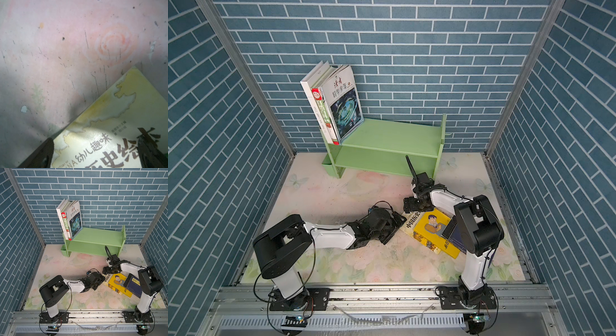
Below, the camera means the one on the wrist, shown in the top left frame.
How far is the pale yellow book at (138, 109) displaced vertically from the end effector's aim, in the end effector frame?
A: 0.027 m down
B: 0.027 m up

B

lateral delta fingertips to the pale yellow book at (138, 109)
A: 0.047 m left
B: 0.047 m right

B

